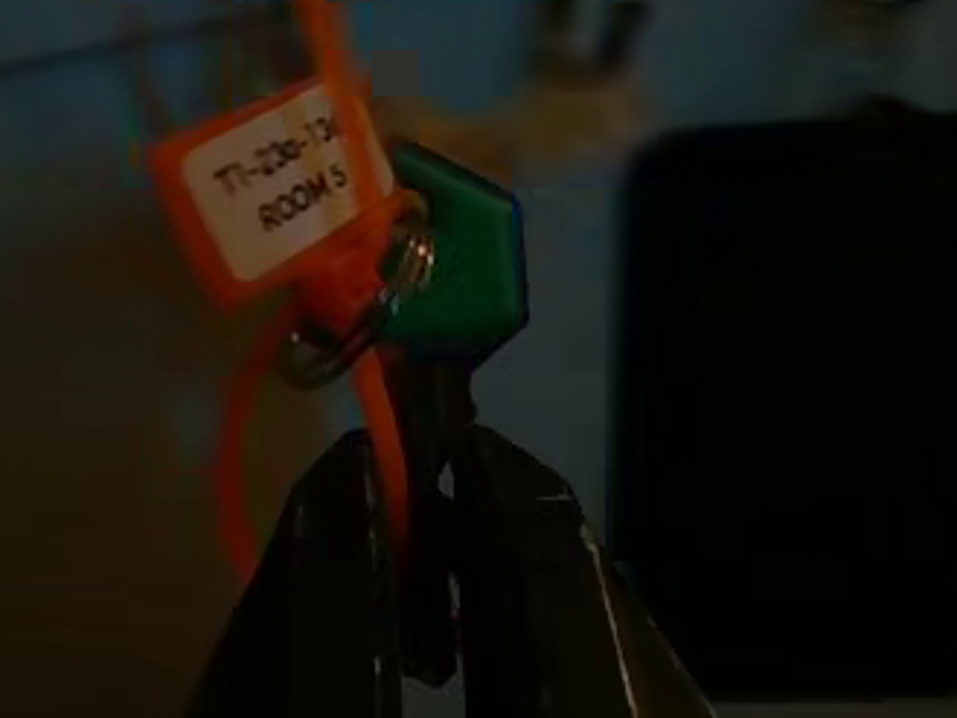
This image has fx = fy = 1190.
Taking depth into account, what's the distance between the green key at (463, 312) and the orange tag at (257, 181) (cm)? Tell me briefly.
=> I get 2cm.
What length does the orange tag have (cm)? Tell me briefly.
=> It measures roughly 2cm.
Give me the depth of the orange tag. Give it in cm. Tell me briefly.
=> 10cm, roughly.
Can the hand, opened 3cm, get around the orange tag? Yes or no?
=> yes
